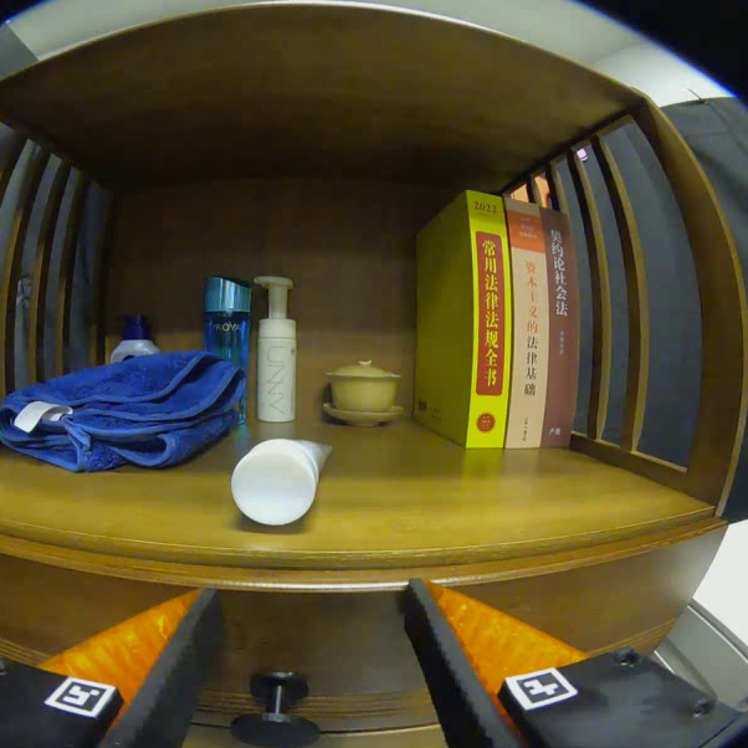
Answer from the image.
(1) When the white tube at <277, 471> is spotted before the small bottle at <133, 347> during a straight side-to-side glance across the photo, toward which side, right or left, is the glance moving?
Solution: Left
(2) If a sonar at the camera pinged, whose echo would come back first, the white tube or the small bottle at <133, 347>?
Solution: The white tube
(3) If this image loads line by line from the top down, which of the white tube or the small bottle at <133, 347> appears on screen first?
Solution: The small bottle
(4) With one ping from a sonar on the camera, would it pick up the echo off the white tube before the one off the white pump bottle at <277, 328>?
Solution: Yes
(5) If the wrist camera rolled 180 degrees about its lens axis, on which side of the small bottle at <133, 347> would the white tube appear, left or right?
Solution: Left
